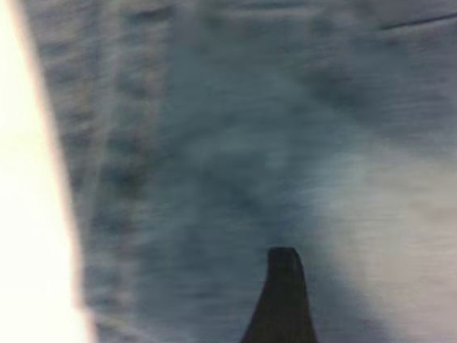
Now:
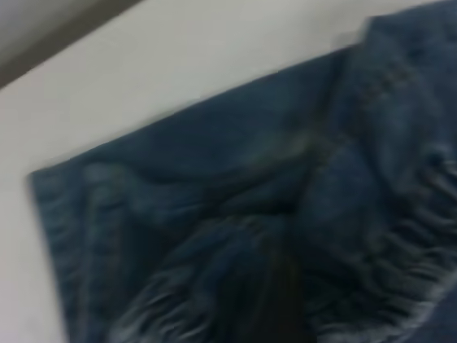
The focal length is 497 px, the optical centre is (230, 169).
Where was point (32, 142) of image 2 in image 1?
out of view
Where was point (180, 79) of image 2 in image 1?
out of view
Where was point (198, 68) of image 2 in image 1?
out of view
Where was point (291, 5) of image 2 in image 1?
out of view
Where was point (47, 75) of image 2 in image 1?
out of view
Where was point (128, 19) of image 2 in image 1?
out of view
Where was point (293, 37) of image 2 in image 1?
out of view
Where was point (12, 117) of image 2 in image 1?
out of view
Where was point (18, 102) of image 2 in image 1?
out of view
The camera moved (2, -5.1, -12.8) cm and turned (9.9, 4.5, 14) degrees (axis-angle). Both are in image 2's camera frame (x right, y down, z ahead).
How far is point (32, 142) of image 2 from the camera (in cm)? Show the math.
Match in image 1: out of view, so can't triangulate
Depth by eye ≈ 39.6 cm
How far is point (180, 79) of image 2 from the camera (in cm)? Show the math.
Match in image 1: out of view, so can't triangulate
Depth by eye ≈ 39.2 cm
